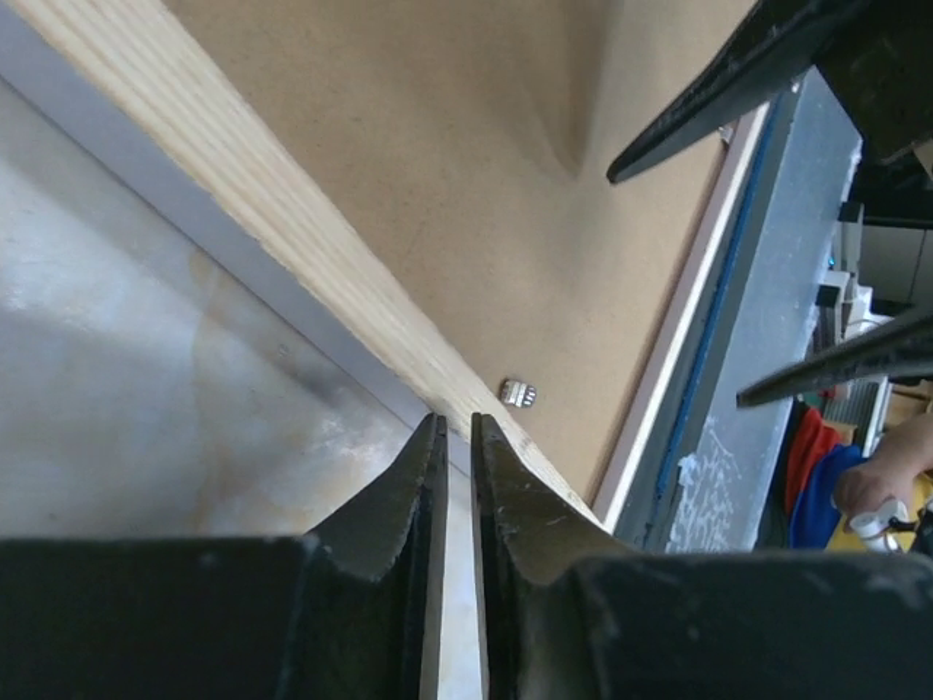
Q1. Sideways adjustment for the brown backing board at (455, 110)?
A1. That's 0.001 m to the left.

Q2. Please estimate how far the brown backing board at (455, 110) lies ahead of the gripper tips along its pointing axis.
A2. 0.058 m or so.

